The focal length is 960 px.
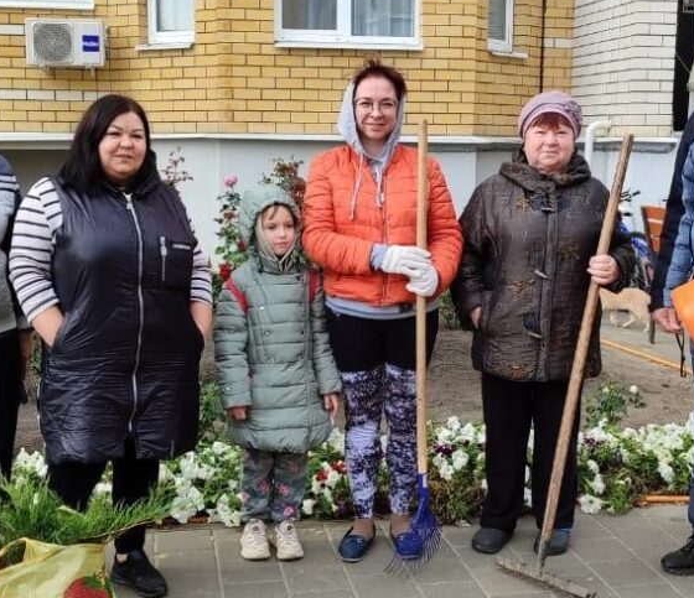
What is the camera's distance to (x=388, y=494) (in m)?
4.25

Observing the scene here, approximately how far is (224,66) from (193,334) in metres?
5.58

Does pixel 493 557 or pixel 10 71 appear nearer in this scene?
pixel 493 557

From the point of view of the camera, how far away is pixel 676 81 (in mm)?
10655

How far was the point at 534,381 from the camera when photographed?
12.0 ft

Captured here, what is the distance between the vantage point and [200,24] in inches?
335

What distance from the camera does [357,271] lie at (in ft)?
11.4

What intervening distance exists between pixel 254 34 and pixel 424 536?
583 cm

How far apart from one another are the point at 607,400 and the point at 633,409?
1012mm

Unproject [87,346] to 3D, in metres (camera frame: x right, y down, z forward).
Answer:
(-0.84, 0.15, 3.11)

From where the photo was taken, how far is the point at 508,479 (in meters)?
3.87

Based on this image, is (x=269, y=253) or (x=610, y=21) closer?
(x=269, y=253)

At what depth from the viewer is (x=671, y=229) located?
3681 millimetres

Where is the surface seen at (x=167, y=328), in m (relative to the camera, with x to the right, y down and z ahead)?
(-0.60, 0.10, 3.22)

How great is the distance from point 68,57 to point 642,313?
18.2 ft

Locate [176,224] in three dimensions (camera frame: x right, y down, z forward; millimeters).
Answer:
(-575, -252, 3246)

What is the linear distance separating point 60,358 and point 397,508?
1.54m

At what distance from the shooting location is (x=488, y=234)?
3.66 meters

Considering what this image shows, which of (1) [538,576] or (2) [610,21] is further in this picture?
(2) [610,21]

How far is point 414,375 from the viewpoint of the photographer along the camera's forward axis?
369cm

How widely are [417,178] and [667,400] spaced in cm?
319
